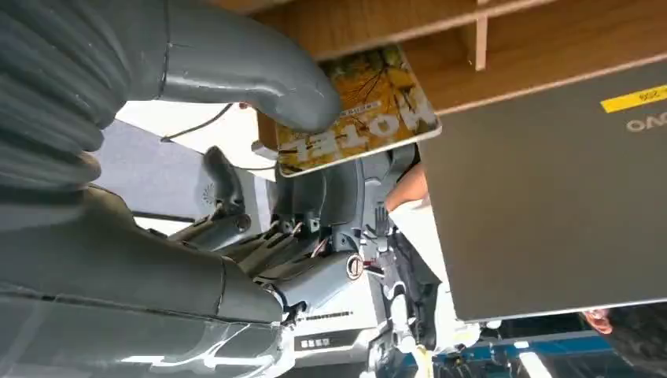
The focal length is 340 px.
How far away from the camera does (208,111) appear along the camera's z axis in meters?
0.347

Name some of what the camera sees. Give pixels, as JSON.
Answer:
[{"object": "yellow card", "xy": [370, 105]}, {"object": "tray", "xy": [551, 39]}]

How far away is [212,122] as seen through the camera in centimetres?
36.7
